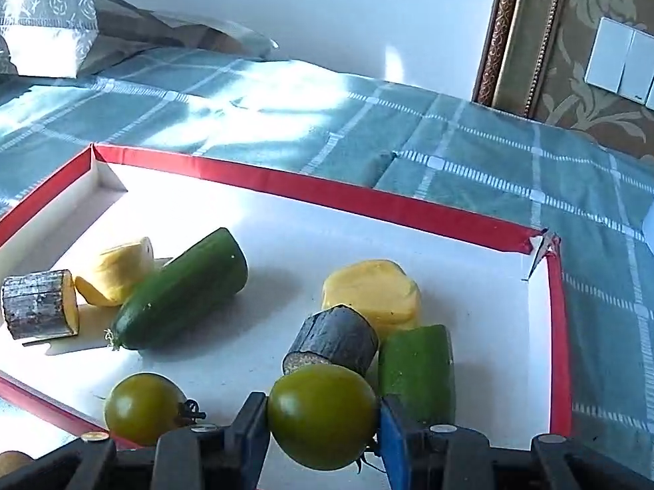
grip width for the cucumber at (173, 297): 3.1 cm.
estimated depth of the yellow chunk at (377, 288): 24.3 cm.
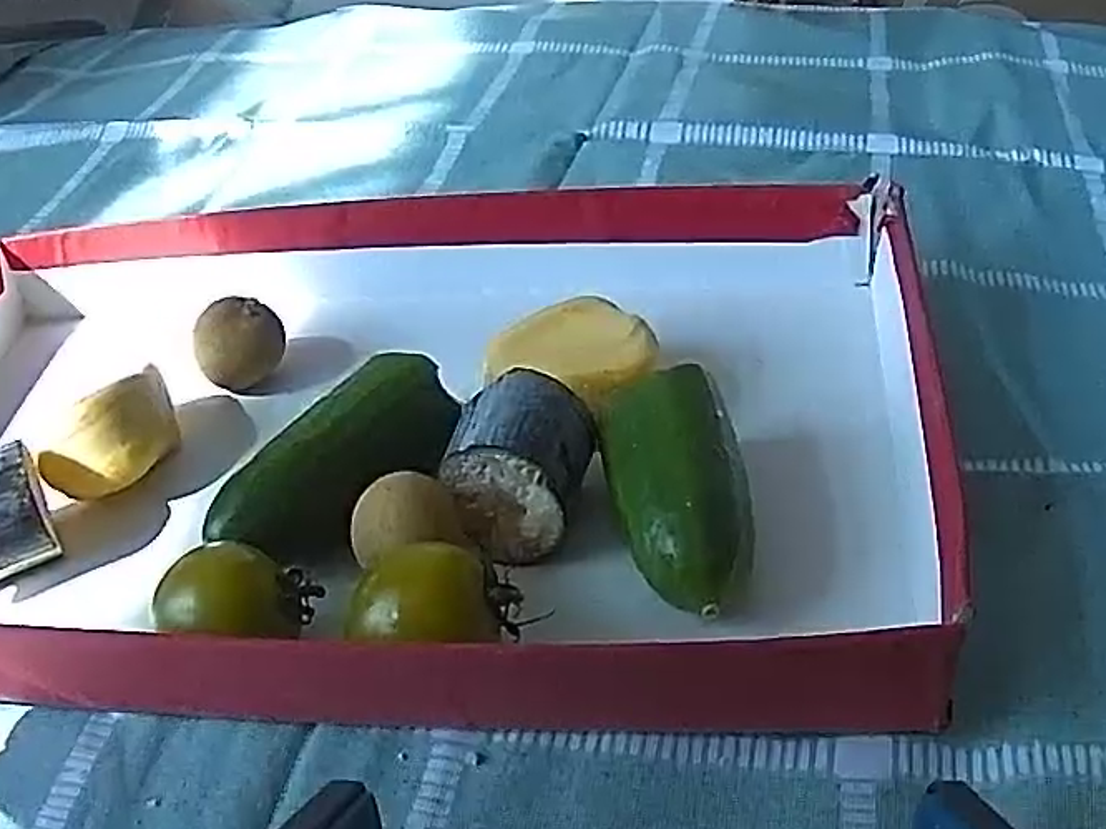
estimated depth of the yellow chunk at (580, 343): 34.1 cm.
